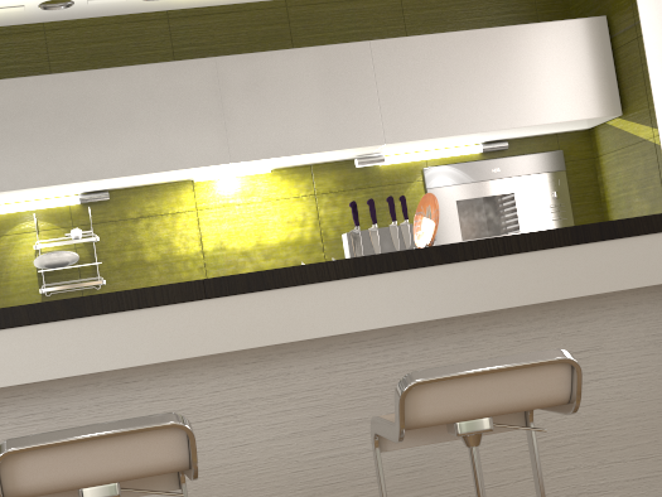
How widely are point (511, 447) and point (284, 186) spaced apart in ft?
6.28

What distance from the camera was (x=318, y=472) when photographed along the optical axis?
3.11 metres

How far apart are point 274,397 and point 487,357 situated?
0.64 meters

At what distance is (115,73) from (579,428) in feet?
7.34

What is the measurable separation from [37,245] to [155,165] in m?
0.60

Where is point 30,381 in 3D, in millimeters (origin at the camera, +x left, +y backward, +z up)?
(748, -2746, -332)

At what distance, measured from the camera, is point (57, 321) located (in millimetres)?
2767

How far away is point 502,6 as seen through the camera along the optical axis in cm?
512

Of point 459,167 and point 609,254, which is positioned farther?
point 459,167

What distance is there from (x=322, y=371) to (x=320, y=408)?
0.10 m

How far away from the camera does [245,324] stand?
288 cm

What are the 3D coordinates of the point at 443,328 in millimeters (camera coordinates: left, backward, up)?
(-321, -3228, -230)

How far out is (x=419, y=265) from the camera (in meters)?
3.01

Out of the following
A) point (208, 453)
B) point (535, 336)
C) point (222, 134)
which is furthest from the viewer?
point (222, 134)

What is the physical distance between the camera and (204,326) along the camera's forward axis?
9.39ft

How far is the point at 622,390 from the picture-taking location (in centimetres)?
334

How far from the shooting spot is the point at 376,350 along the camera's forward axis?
3.18 m

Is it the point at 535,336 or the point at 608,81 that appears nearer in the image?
the point at 535,336

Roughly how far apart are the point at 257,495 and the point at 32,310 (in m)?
0.81

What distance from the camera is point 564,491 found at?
3272 millimetres

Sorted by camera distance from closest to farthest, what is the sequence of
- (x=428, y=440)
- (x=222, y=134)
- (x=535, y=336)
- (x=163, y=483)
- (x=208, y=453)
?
(x=163, y=483) → (x=428, y=440) → (x=208, y=453) → (x=535, y=336) → (x=222, y=134)

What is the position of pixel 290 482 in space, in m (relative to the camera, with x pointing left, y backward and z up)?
(0.11, -3.08, -0.65)
